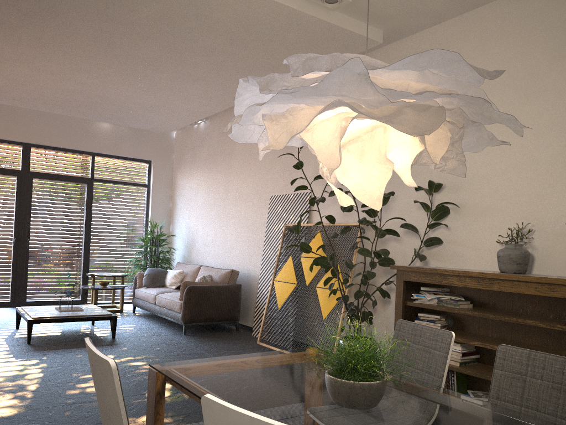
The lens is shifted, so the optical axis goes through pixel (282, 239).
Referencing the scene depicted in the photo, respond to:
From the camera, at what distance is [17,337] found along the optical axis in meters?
6.13

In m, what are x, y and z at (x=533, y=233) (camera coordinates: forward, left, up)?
(3.94, -2.02, 0.05)

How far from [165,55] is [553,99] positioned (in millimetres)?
4034

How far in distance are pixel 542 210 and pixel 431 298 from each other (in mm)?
1152

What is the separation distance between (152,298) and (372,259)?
4.36m

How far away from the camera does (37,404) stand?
148 inches

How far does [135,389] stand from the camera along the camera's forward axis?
4.24 meters

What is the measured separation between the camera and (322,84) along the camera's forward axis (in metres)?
1.42

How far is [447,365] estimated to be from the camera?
2382 mm

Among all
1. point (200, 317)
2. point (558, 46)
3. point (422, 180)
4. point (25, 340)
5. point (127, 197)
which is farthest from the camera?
point (127, 197)

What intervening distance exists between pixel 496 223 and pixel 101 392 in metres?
3.59

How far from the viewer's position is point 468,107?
5.72 ft

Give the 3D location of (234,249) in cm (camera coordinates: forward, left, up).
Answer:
(792, 78, -16)

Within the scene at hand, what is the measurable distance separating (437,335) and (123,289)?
714cm

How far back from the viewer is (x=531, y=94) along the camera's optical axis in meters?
4.01

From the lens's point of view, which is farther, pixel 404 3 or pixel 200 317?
pixel 200 317

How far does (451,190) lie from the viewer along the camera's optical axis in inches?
181

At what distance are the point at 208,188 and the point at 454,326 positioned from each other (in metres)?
5.48

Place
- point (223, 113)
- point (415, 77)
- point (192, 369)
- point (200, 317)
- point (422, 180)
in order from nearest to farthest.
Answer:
point (415, 77) → point (192, 369) → point (422, 180) → point (200, 317) → point (223, 113)

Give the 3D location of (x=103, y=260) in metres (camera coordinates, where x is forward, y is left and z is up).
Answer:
(9.56, 3.51, -0.41)

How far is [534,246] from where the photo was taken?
3.93 meters

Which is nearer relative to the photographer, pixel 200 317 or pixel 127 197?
pixel 200 317

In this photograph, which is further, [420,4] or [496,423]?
[420,4]
